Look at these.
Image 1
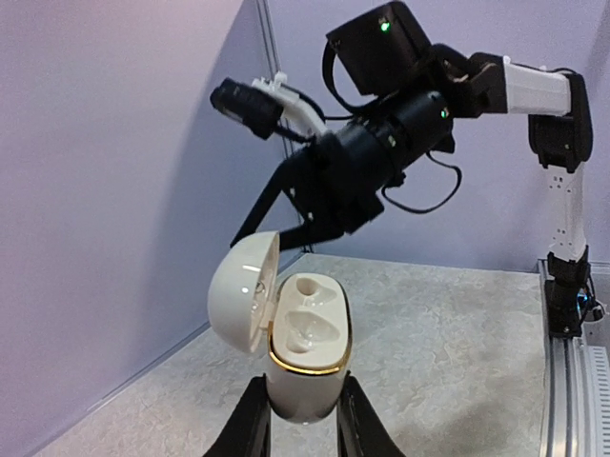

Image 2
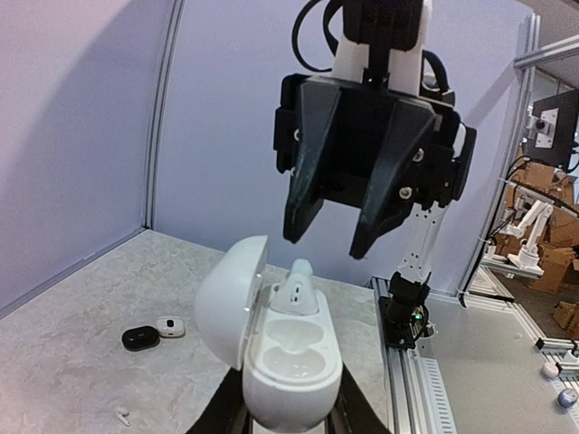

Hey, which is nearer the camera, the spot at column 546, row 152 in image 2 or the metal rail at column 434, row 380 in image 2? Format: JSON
{"result": "metal rail at column 434, row 380 in image 2"}

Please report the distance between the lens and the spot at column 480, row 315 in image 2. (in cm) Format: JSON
{"result_cm": 75}

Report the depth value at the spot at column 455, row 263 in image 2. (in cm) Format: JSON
{"result_cm": 81}

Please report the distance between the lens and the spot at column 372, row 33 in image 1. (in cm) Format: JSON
{"result_cm": 20}

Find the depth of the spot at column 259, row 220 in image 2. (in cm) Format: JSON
{"result_cm": 89}

